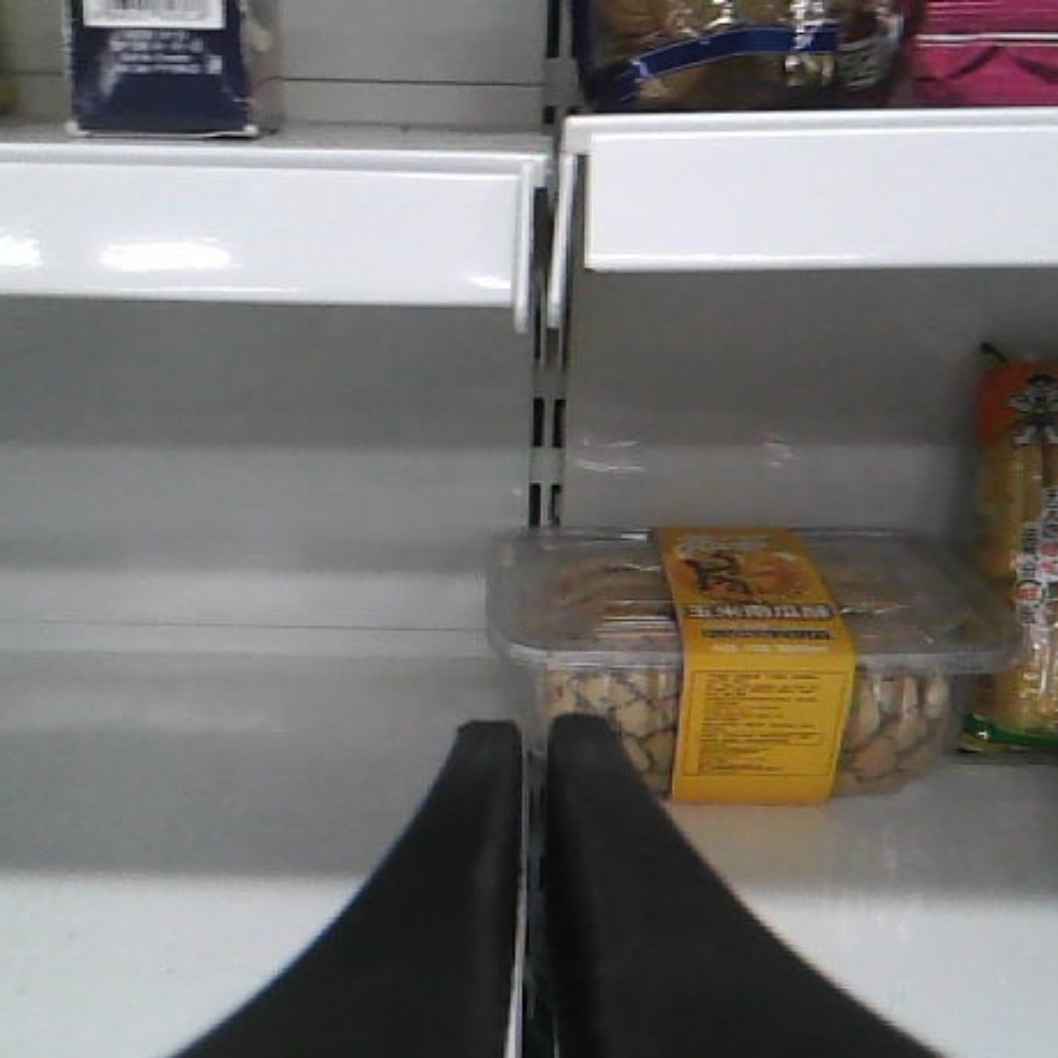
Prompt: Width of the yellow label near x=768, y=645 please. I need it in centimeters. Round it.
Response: 7 centimetres

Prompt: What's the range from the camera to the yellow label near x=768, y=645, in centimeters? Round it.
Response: 49 centimetres

